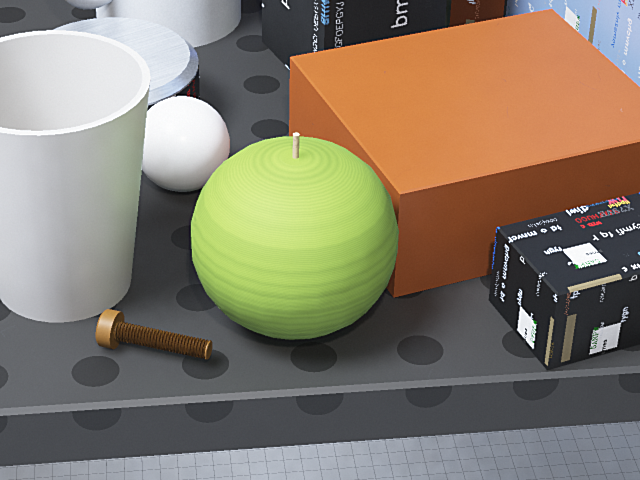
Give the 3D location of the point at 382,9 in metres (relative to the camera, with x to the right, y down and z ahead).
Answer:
(0.030, -0.112, 0.775)

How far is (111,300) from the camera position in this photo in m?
0.65

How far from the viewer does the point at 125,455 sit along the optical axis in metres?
0.62

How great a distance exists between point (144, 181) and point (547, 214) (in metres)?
0.19

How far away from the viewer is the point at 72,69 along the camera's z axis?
0.65 m

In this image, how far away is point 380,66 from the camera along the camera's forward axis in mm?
715

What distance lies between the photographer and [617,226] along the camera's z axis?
0.64 meters

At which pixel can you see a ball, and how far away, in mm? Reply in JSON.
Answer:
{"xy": [183, 143], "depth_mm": 697}

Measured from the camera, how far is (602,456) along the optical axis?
1890 mm

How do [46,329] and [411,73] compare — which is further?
[411,73]

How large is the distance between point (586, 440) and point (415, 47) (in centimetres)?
125.6

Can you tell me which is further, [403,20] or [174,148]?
[403,20]

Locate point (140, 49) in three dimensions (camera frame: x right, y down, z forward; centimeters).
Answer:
(-8.6, -9.1, 76.1)

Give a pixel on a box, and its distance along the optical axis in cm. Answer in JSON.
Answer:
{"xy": [474, 132], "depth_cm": 67.2}

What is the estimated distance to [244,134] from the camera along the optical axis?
0.77m

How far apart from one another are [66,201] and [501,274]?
17.7 cm

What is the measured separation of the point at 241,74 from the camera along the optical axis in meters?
0.81

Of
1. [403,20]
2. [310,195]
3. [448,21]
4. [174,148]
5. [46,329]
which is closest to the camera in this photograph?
[310,195]

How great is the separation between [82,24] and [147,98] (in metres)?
0.18
